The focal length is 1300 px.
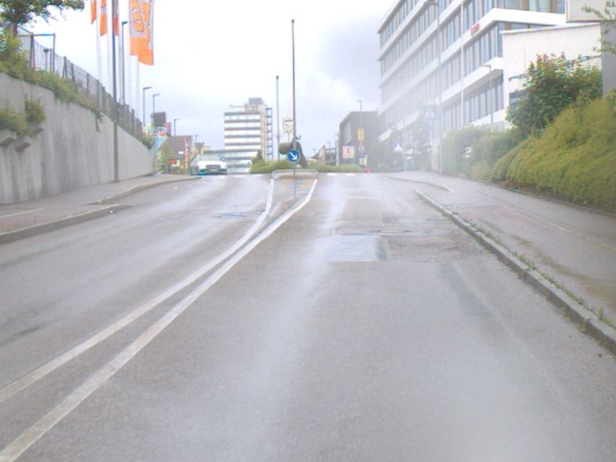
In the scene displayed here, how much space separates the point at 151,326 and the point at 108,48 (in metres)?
48.1

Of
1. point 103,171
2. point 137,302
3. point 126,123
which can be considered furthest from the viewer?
point 126,123

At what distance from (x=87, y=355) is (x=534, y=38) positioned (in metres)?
46.0

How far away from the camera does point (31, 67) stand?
124 feet

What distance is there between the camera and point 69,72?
1739 inches

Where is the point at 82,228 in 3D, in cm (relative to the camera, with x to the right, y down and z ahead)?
(-430, -6, 2547)

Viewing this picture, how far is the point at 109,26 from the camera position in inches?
2302

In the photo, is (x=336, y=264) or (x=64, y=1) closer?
(x=336, y=264)

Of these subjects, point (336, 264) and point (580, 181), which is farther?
point (580, 181)

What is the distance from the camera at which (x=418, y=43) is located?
63.7 m

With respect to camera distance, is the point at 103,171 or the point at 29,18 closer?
the point at 29,18

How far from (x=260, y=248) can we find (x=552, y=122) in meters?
21.0

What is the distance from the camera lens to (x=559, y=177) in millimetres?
31046

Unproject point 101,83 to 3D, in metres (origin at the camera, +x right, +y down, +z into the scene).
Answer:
(-8.61, -5.89, 54.92)

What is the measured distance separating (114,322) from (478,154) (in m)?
41.6

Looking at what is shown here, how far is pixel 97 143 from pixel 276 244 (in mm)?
27638

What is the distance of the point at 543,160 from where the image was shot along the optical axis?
111 feet

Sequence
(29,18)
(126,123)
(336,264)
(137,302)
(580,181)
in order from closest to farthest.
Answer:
(137,302), (336,264), (580,181), (29,18), (126,123)

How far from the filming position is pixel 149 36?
2784 inches

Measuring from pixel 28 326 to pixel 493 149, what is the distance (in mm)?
39406

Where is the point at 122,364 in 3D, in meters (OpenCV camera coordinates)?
(-1.35, 0.92, 9.72)

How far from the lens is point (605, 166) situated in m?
25.5

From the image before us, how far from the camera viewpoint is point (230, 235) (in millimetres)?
21961
